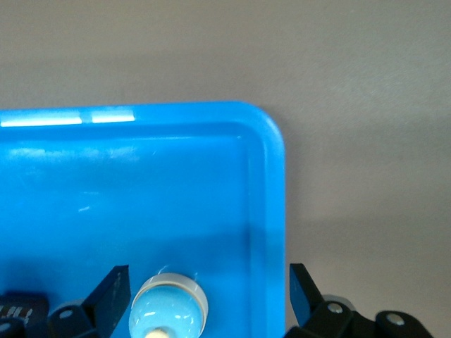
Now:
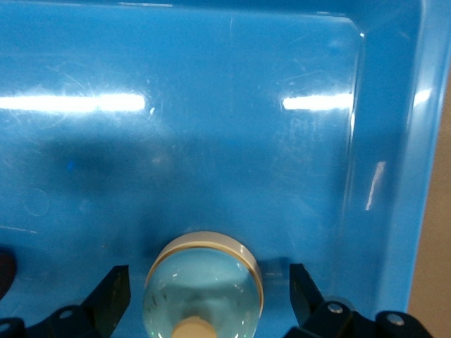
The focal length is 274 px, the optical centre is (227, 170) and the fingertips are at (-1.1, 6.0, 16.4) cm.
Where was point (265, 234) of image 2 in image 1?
[211, 277]
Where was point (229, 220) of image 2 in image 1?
[189, 266]
